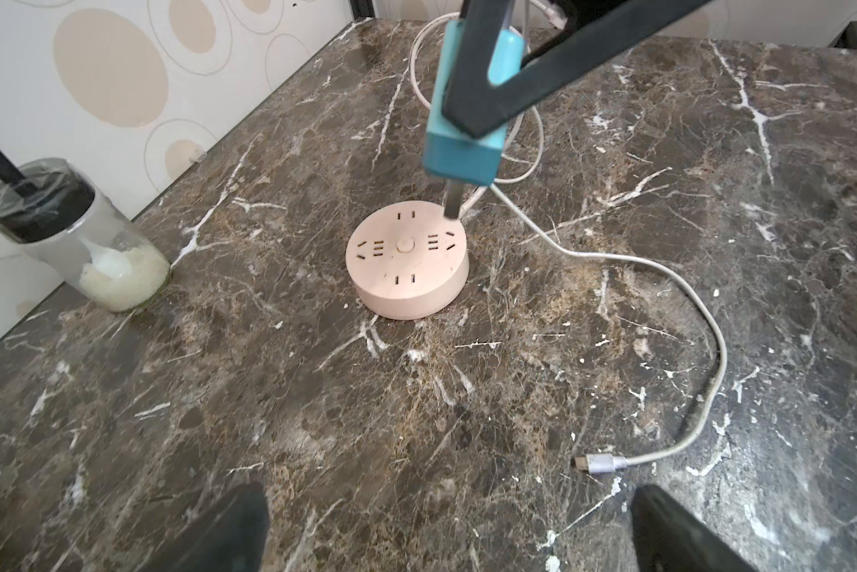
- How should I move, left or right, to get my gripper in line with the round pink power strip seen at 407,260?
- Left
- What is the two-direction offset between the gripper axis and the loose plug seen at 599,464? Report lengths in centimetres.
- 9.4 centimetres to the right and 10.7 centimetres down
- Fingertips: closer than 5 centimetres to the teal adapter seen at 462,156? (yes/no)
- No
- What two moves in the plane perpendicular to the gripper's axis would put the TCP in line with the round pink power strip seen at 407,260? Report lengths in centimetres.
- 3.1 centimetres to the left and 2.9 centimetres down
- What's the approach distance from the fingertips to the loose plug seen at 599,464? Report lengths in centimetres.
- 9.8 centimetres
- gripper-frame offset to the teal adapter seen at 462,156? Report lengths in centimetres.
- 0.5 centimetres to the right, 6.8 centimetres up and 6.9 centimetres forward
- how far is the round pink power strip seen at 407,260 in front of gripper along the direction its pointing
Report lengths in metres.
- 0.215 metres
